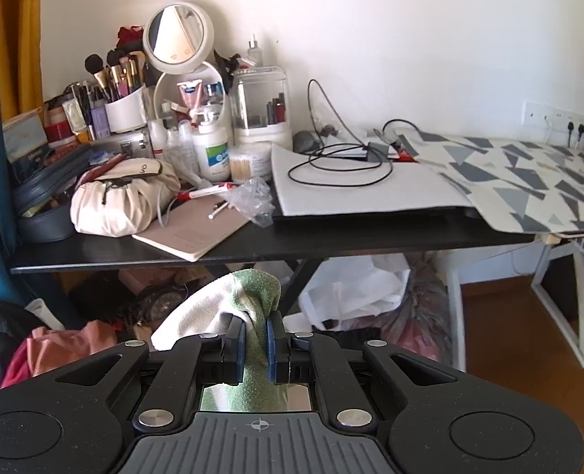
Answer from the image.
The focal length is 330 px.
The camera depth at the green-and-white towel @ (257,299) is 0.131 m.
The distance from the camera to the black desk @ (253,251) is 0.593 m.
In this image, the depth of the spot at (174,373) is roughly 0.074 m.
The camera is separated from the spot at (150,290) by 0.954 m.
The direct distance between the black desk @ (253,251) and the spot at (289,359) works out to 0.501 m.
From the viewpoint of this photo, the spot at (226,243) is 0.607 m away.
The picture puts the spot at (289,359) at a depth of 0.097 m.
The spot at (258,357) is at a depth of 0.123 m.
